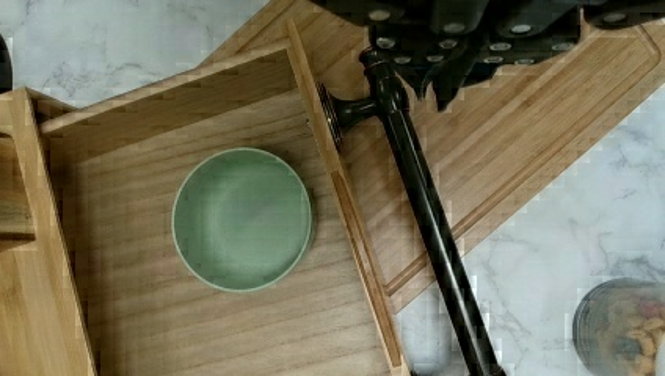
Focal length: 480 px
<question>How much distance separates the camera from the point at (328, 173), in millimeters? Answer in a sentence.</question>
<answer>From where the picture was taken, the point at (328, 173) is about 339 millimeters away.</answer>
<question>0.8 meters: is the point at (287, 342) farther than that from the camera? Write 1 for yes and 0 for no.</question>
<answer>0</answer>
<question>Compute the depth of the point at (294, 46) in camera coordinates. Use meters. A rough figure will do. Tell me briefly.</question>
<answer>The depth of the point at (294, 46) is 0.36 meters.</answer>
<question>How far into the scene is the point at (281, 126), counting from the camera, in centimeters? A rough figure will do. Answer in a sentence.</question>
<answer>The z-distance from the camera to the point at (281, 126) is 43 centimeters.</answer>
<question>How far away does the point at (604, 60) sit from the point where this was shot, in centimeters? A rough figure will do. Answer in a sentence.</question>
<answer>The estimated depth of the point at (604, 60) from the camera is 43 centimeters.</answer>
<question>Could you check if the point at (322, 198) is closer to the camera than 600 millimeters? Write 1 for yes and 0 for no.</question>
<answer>1</answer>
